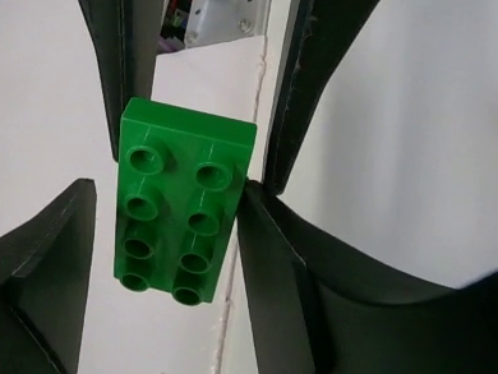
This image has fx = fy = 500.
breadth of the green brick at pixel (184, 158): 0.030 m
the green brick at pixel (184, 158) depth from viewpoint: 0.118 m
